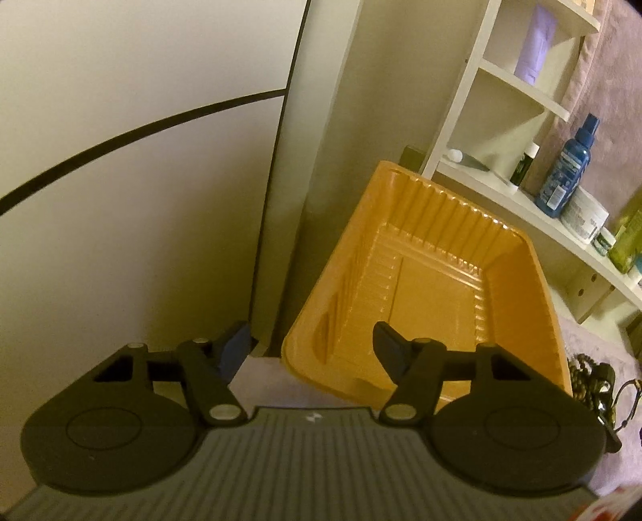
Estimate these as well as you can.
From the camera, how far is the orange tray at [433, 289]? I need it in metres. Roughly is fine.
0.30
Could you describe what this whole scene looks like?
A black two-fingered gripper reaches in from the bottom towards an empty yellow-orange plastic tray. Behind the tray are white shelves holding bottles, jars and tubes against a pinkish wall, and to the left is a large pale panel with a dark curved line across it.
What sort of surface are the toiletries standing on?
White shelves
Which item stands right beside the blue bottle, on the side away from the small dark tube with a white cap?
A white jar
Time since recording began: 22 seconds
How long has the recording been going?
It has been going for 22 seconds.
